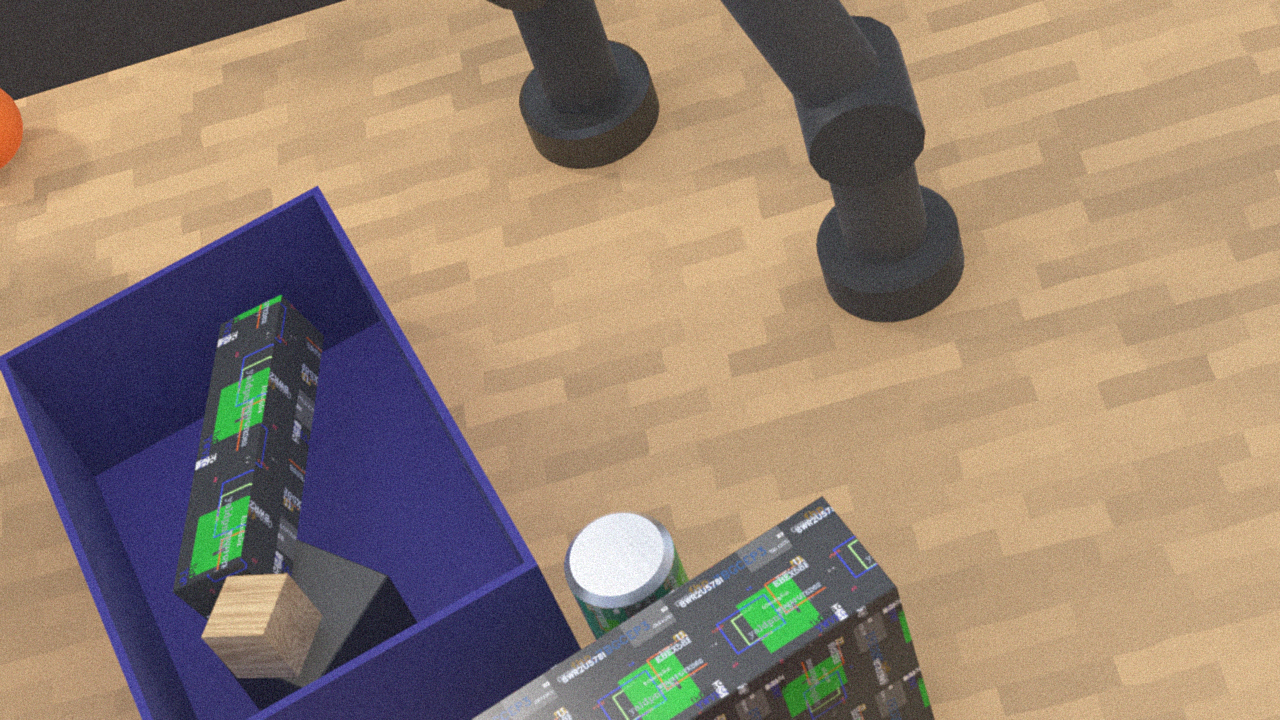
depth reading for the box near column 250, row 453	119.6 cm.
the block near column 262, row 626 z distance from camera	111.5 cm.
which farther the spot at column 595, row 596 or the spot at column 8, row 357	The spot at column 8, row 357.
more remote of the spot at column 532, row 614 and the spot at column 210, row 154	The spot at column 210, row 154.
